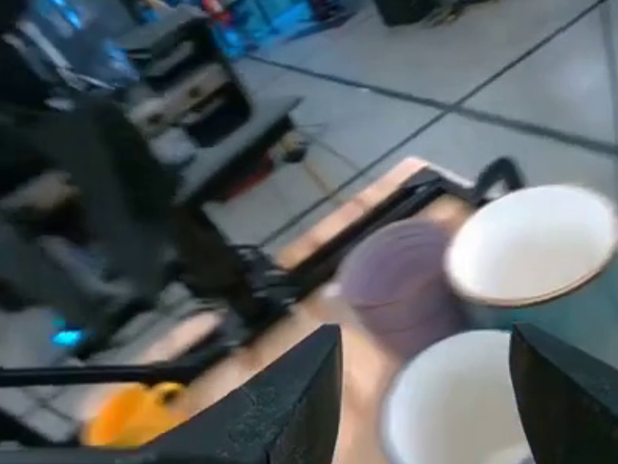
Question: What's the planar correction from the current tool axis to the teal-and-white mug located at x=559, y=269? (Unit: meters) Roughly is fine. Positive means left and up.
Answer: (-0.08, -0.04)

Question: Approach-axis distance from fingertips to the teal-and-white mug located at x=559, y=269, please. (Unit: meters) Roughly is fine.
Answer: 0.14

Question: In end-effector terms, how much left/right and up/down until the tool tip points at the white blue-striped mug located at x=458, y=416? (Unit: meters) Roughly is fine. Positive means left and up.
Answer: (-0.02, -0.10)

